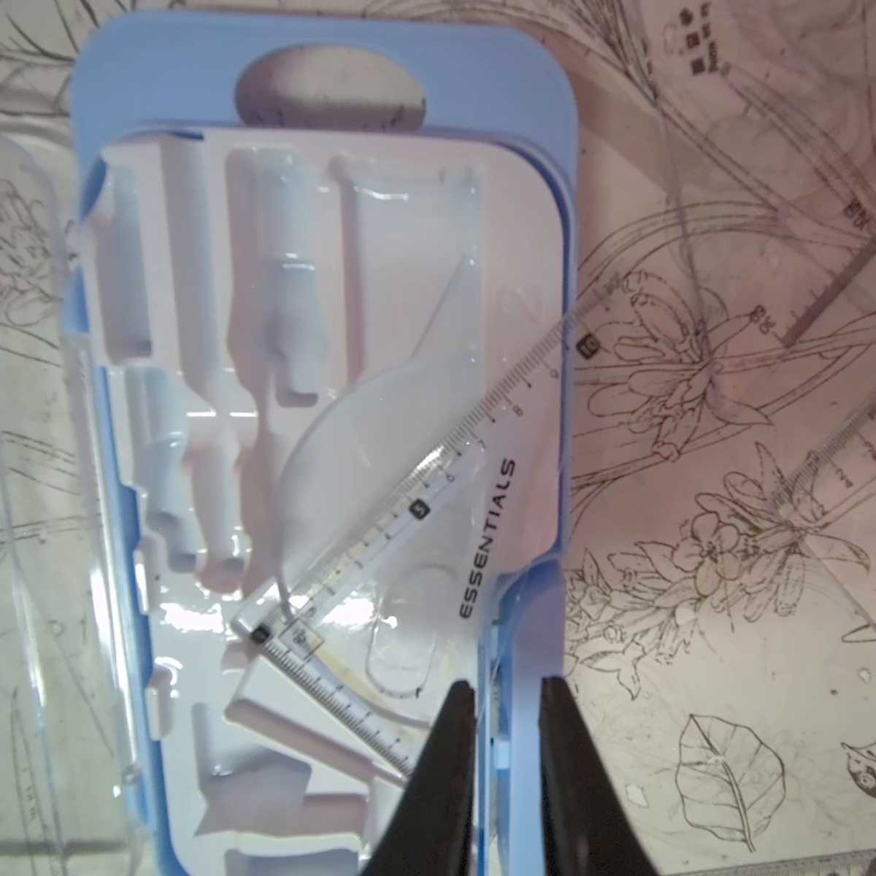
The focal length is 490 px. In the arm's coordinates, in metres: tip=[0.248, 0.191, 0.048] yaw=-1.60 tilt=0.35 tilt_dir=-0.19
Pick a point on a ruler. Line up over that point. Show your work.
Ruler: pixel (283, 628)
Going straight down, the gripper lands at: (504, 636)
Offset right in the picture ≈ -0.055 m
Offset up in the picture ≈ 0.000 m
Picture right, in the arm's axes = (cos(yaw), sin(yaw)) = (cos(-1.60), sin(-1.60)) = (-0.029, -1.000)
Picture up, in the arm's axes = (-sin(yaw), cos(yaw)) = (1.000, -0.029)
Move = offset right × picture right + offset up × picture up = -0.055 × (-0.029, -1.000) + 0.000 × (1.000, -0.029) = (0.002, 0.055) m
Goal = tip + move = (0.248, 0.191) + (0.002, 0.055) = (0.250, 0.246) m
Distance to move = √(0.002² + 0.055²) = 0.055 m
Lined up to begin with (within 0.02 m)? 0.055 ≥ 0.02, so no
